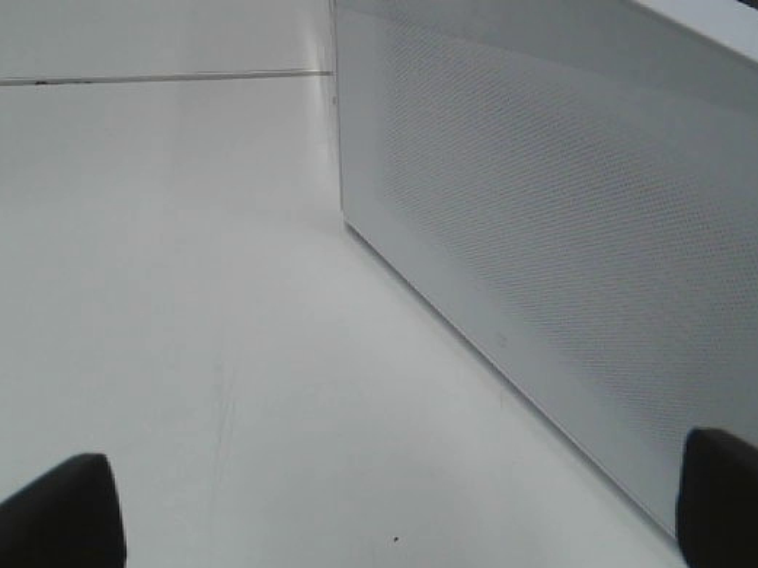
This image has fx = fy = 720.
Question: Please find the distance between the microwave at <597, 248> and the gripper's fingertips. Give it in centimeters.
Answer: 24.3 cm

